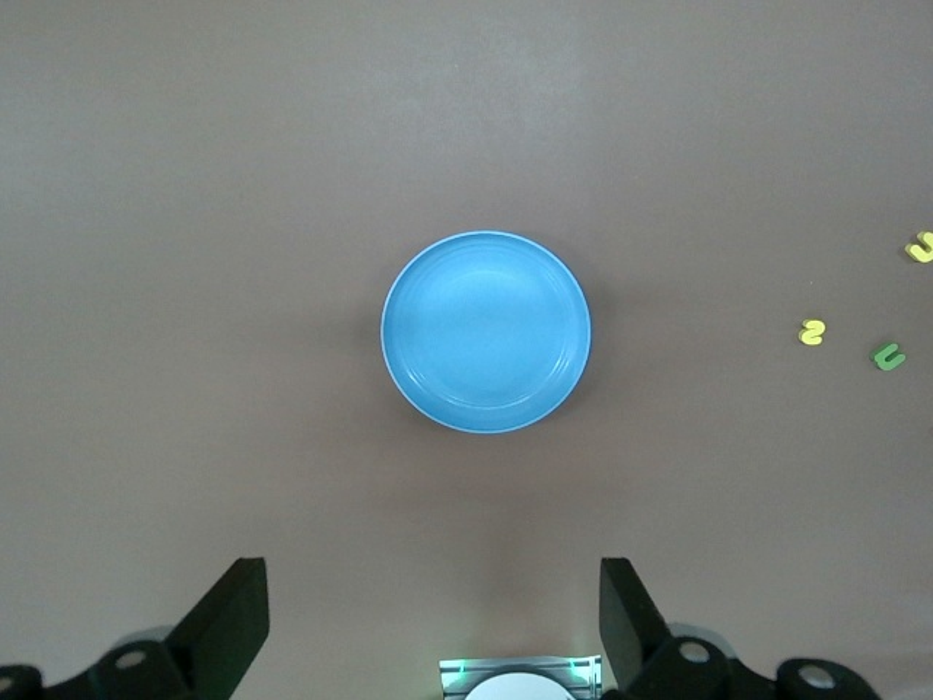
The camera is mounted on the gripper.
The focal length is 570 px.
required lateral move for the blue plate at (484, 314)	Right.
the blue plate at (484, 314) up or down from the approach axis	Up.
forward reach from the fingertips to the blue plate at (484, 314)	0.39m.
